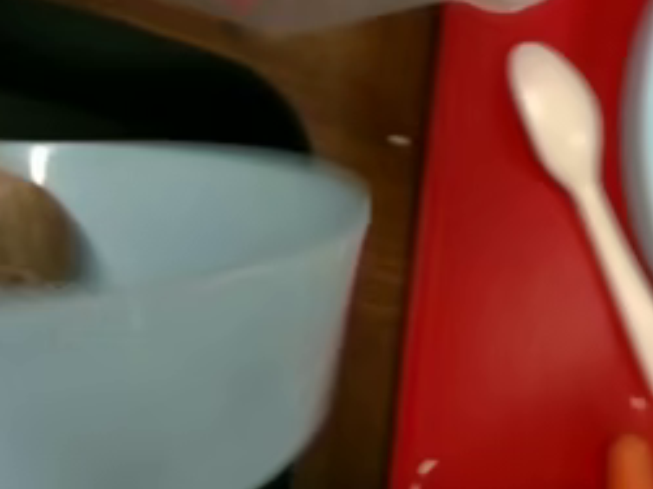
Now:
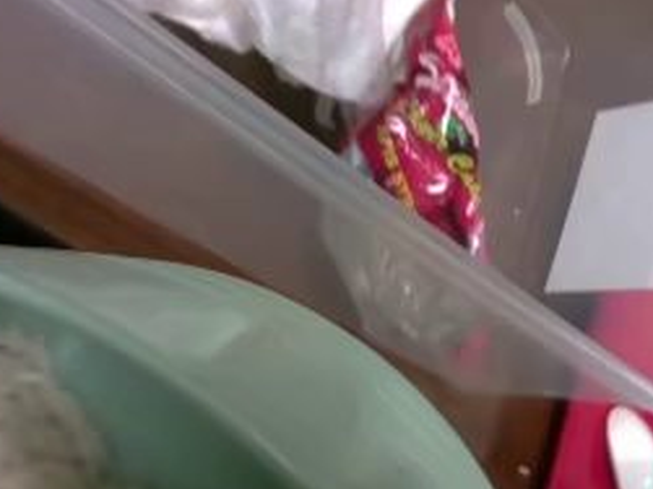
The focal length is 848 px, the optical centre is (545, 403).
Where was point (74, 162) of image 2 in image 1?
out of view
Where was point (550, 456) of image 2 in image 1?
[426, 114]
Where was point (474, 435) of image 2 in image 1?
[317, 98]
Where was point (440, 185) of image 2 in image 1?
out of view
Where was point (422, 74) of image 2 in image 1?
out of view
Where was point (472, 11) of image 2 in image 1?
out of view
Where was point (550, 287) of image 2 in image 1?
out of view
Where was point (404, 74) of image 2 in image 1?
out of view
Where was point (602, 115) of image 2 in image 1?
out of view
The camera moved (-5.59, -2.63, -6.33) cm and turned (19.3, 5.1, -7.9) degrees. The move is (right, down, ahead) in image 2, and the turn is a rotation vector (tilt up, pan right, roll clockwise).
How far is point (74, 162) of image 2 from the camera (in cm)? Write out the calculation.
Same point in image 1: out of view, so can't triangulate
Estimated depth: about 21.2 cm
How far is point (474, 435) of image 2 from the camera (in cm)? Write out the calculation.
Same point in image 1: (317, 98)
Lens distortion: small
Without the rotation = (317, 98) rotated by (-19.3, -5.1, 7.9) degrees = (275, 360)
Shift in x = 275 - 474 = -199 px
Pixels from centre = 275 - 545 = -270 px
Depth = (focal length * move right - pixels from centre * move ahead) / shift = (848 * (-5.59) - (-270) * (-6.33)) / (-199) = (-4740.32 - 1709.1) / (-199) = -6449.42 / (-199) = 32.4 cm
